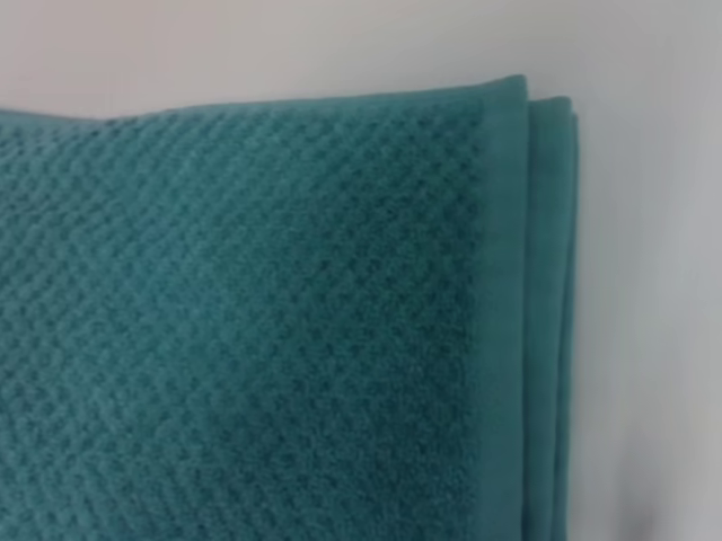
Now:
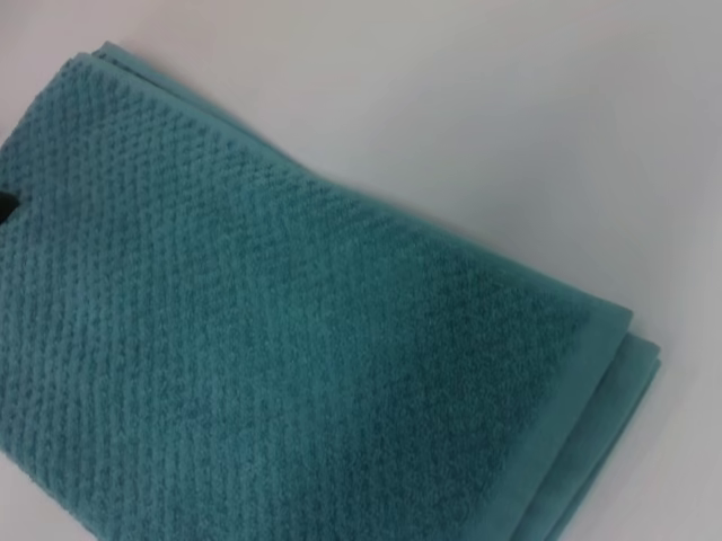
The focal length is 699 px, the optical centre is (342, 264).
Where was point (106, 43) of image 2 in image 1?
out of view
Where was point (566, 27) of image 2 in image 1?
out of view
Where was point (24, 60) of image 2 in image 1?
out of view
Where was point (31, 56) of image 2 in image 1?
out of view
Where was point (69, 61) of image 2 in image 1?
out of view
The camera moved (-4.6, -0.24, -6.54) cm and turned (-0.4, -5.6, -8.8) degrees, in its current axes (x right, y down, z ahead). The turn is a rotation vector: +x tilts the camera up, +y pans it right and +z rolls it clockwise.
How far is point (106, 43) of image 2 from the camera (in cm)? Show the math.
In image 1: out of view, so can't triangulate
Depth by eye ≈ 33.4 cm
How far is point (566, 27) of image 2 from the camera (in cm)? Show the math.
In image 1: out of view, so can't triangulate
Depth by eye ≈ 30.1 cm
